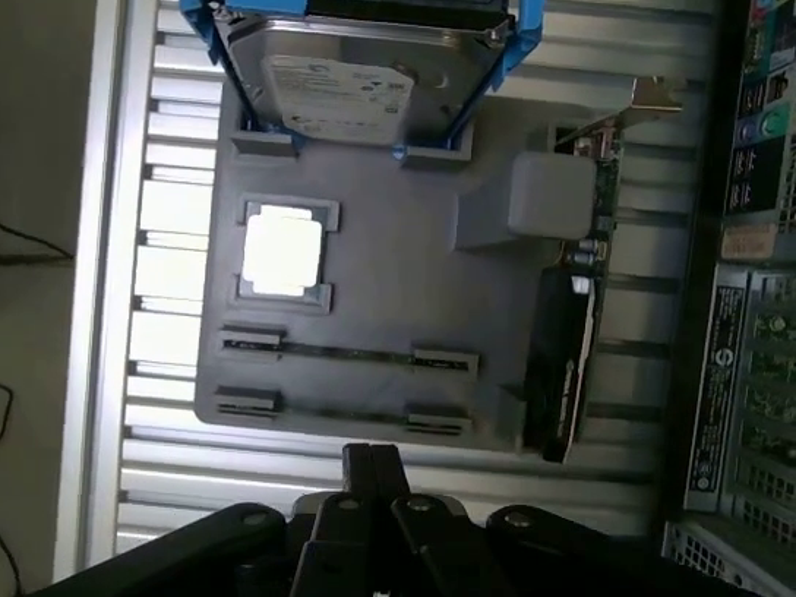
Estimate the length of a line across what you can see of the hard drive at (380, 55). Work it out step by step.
Physical span ≈ 11.3 cm
Opposite edges: (203, 37), (513, 69)
Apparent span = √((513 - 203)² + (69 - 37)²) = 312 px
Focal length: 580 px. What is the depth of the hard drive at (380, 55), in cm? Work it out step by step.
Depth = focal length · physical span / apparent span = 580 · 11.3 / 312 = 21.0 cm
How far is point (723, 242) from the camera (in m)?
0.317
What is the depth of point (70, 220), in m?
1.175
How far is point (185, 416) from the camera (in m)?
0.352
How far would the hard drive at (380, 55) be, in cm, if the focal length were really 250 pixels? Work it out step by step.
Depth = focal length · physical span / apparent span = 250 · 11.3 / 312 = 9.1 cm
